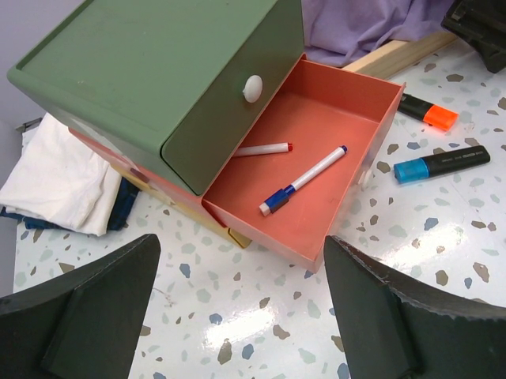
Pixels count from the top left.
With the gripper as reference, the orange highlighter at (413, 106) sits to the right.
In the gripper's forward direction, the gap from the tips to the orange highlighter at (413, 106) measures 27.3 cm.
From the end effector fingertips to the box at (317, 106) it is 25.6 cm.
